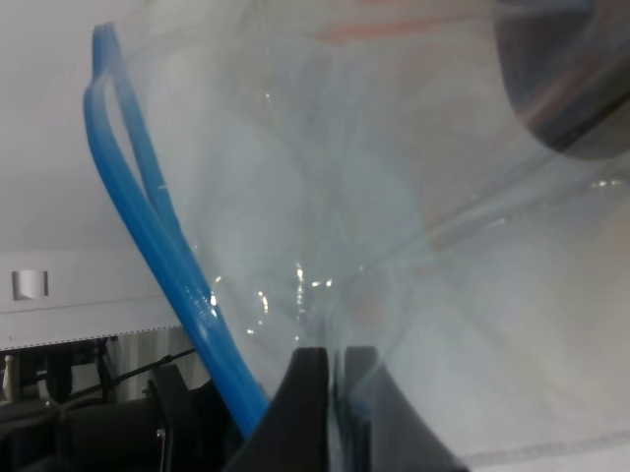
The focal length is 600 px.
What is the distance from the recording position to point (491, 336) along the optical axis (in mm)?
269

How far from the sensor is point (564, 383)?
98 mm

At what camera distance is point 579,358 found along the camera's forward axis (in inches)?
9.48

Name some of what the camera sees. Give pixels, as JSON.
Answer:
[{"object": "blue strip", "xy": [147, 236]}]
